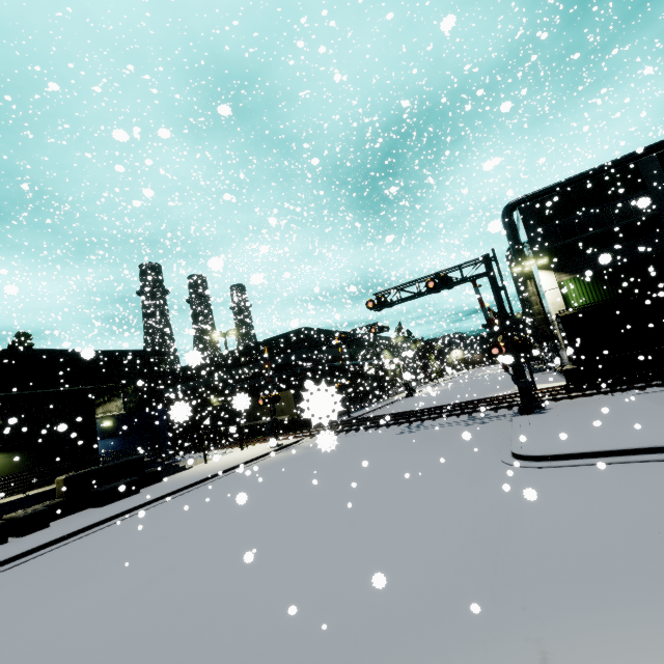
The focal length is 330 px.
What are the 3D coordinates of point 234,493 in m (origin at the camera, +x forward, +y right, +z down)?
(14.60, -4.27, 7.10)

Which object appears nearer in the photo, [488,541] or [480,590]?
[480,590]

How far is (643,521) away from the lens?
6.12 meters

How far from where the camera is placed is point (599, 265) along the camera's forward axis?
83.1ft

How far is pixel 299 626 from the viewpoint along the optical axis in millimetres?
5262

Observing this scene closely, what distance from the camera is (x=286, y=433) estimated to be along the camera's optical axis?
32.9 meters

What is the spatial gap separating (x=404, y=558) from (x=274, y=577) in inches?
107

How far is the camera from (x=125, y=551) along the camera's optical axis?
10258mm

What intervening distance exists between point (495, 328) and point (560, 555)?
4.46 m

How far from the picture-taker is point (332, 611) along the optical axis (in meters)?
5.43

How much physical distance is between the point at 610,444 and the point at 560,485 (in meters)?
2.90

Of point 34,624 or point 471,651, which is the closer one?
point 471,651

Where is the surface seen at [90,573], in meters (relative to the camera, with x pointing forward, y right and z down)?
(9.14, -6.64, 6.64)

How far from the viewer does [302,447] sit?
23516 millimetres

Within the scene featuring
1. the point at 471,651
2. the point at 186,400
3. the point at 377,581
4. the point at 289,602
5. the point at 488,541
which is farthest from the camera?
the point at 186,400

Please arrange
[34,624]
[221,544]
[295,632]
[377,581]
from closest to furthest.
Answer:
[377,581] < [295,632] < [34,624] < [221,544]

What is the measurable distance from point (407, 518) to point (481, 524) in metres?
1.84

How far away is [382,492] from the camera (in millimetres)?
10703

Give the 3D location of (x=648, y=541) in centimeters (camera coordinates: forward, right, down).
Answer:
(554, 528, 349)

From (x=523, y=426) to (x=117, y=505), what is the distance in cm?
1907

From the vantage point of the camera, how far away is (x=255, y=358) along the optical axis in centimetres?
4166

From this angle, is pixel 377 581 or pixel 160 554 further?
pixel 160 554

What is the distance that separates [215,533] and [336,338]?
24607 mm
